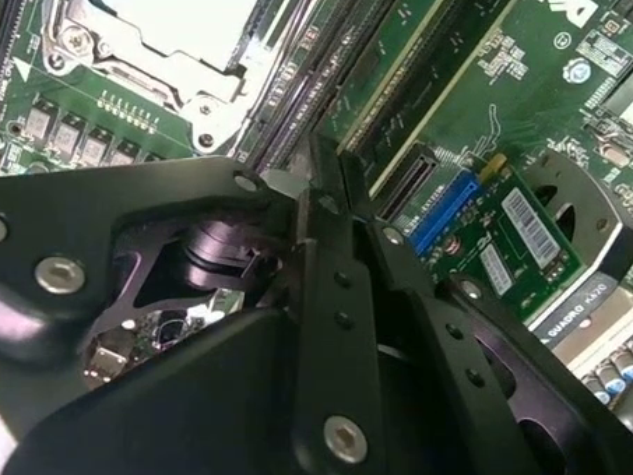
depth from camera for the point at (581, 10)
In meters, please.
0.168 meters

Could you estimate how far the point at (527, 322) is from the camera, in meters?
0.142 meters

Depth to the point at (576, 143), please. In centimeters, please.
19.1 centimeters

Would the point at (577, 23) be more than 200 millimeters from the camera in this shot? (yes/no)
no

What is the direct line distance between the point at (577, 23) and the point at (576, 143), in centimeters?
4.1 centimeters

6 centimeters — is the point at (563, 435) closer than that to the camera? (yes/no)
no

